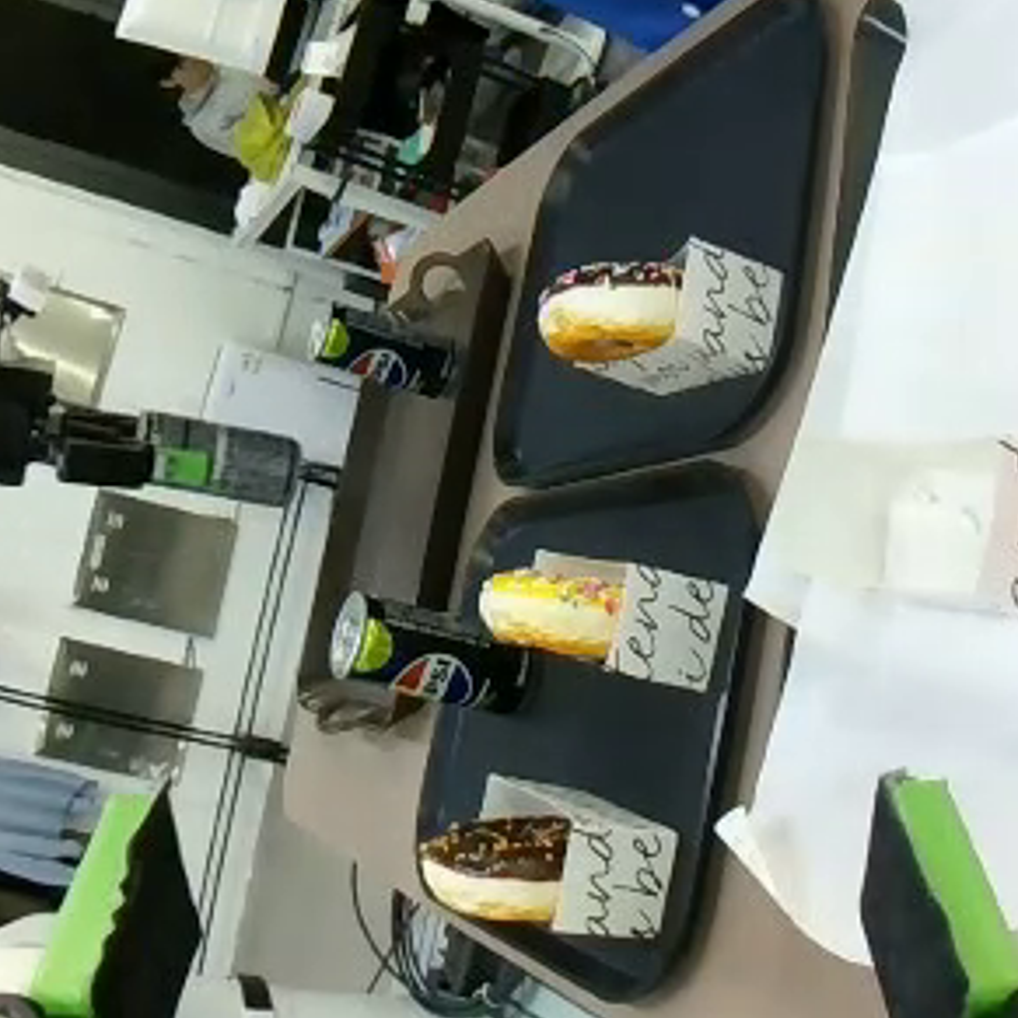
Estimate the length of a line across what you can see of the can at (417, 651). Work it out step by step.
True size ≈ 11.5 cm
Edge pixels: (332, 630), (519, 677)
Apparent size = √((519 - 332)² + (677 - 630)²) = 193 px
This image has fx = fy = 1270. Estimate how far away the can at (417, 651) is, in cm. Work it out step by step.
Distance = focal length · true size / apparent size = 1270 · 11.5 / 193 = 75.7 cm
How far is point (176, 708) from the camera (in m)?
3.32
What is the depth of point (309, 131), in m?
2.46
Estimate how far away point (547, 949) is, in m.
0.63
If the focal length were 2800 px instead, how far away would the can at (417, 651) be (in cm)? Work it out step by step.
Distance = focal length · true size / apparent size = 2800 · 11.5 / 193 = 166.8 cm
